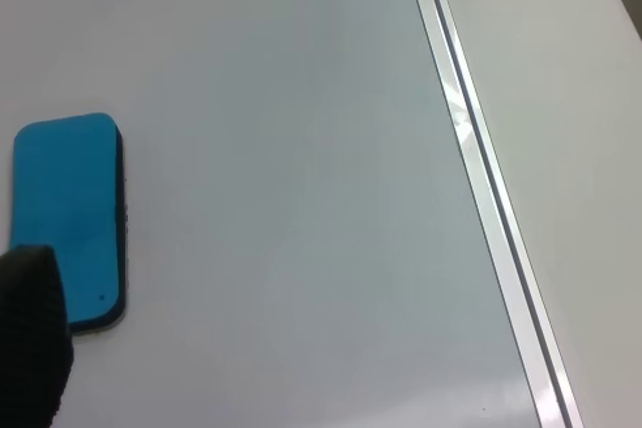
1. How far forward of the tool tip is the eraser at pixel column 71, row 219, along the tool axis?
25.1 centimetres forward.
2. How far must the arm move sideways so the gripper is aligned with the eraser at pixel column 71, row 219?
Best guess: 15.6 centimetres to the left.
